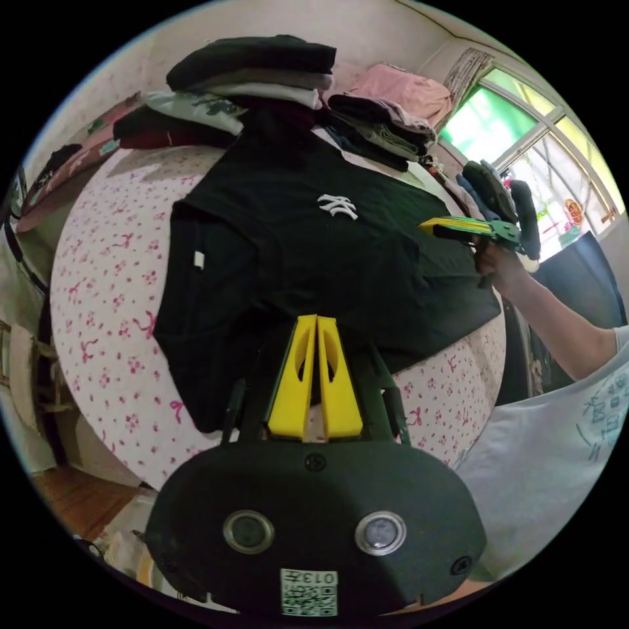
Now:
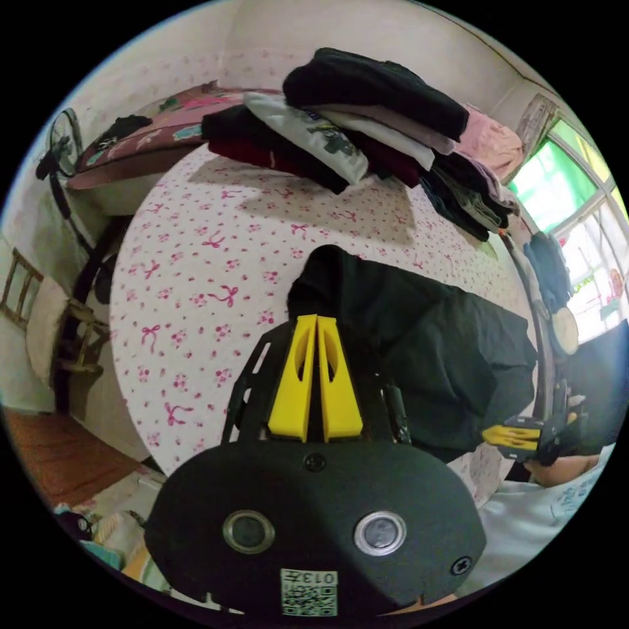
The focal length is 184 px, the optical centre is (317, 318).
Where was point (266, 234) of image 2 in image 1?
[160, 190]
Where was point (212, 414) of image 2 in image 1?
[112, 338]
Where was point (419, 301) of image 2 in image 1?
[311, 208]
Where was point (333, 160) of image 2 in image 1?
[215, 120]
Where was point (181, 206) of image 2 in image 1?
[100, 196]
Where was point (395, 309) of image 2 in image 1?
[280, 215]
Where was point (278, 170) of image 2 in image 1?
[177, 146]
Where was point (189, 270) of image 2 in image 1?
[102, 234]
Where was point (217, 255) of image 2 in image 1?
[122, 216]
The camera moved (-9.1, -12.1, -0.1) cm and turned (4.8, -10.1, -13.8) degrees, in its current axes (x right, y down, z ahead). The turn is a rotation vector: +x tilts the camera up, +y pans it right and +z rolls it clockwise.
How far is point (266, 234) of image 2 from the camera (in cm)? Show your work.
Same point in image 1: (160, 190)
Lens distortion: too large to triangulate
Depth by eye ≈ 25.0 cm
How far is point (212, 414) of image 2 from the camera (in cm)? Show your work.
Same point in image 1: (112, 338)
Lens distortion: too large to triangulate
Depth by eye ≈ 16.3 cm
